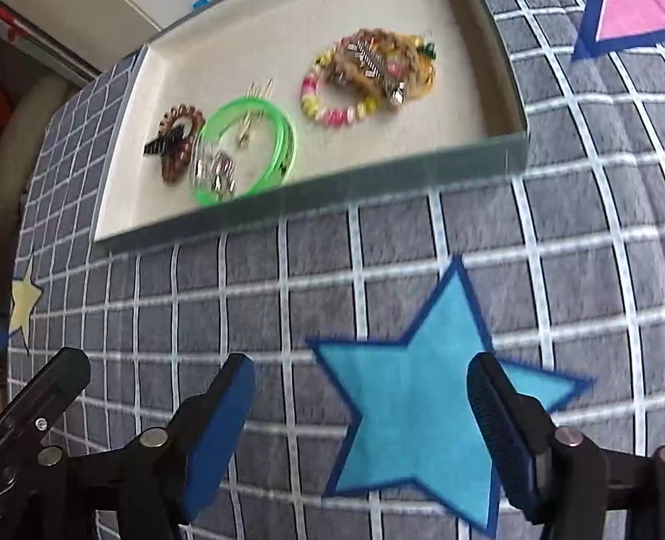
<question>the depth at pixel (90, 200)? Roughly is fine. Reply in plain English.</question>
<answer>13 in from the camera.</answer>
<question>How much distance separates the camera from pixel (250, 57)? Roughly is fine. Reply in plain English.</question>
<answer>11 in or so.</answer>
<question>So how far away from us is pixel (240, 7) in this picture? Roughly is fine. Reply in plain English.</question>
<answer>Somewhere near 11 in.</answer>
